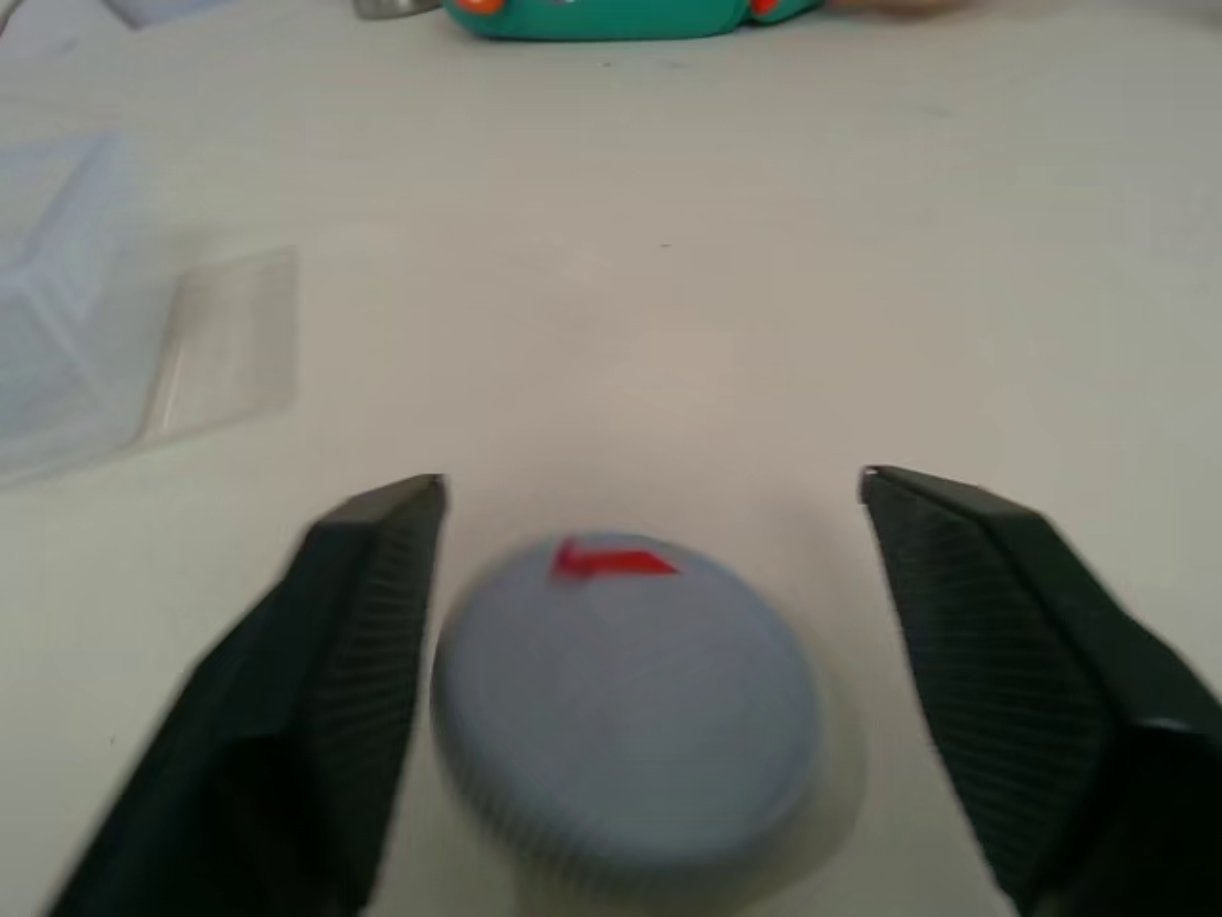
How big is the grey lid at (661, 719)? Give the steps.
Physical size ≈ 4.5 cm
Opposite edges: (449, 619), (808, 789)
Apparent size = √((808 - 449)² + (789 - 619)²) = 397 px
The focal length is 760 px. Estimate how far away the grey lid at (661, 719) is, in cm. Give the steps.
Depth = focal length × physical size / apparent size = 760 × 4.5 / 397 = 8.6 cm
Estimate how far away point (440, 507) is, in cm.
9.5
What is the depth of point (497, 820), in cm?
7.4
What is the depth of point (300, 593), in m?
0.066
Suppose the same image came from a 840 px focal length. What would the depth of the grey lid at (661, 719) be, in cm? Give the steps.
Depth = focal length × physical size / apparent size = 840 × 4.5 / 397 = 9.5 cm
